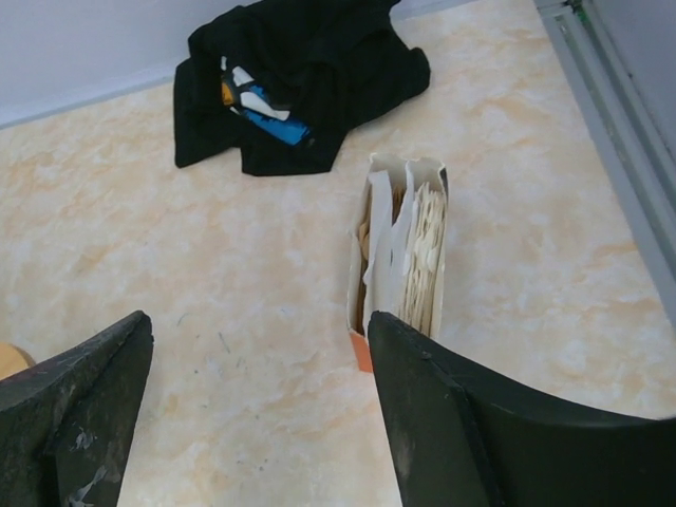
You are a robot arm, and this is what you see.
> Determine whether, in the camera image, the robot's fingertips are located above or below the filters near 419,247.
Below
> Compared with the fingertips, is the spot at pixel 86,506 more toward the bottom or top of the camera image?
Bottom
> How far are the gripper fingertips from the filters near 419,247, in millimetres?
Approximately 197 mm
